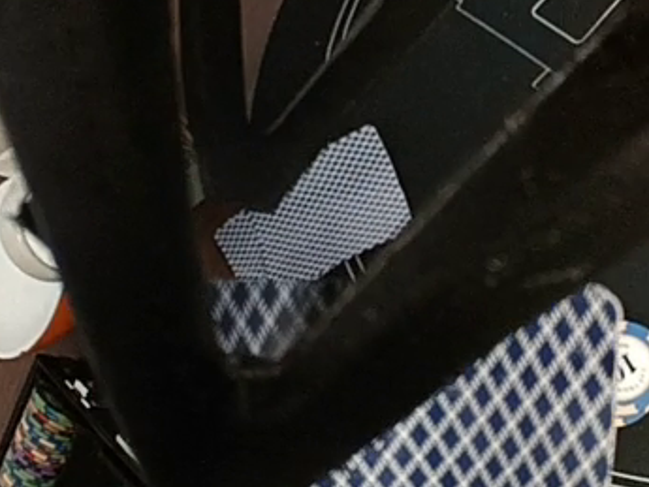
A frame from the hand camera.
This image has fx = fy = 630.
Operator: Let me know the depth of the surface at column 271, row 326. Give it in centimetres. Round it. Leave out the unit.
Robot: 7
Operator: Let me know the depth of the surface at column 215, row 187. Give it in centimetres. Round it. Leave out the unit.
Robot: 12
Operator: Let me know the depth of the surface at column 251, row 301. Give it in centimetres. Round it. Leave out the unit.
Robot: 7
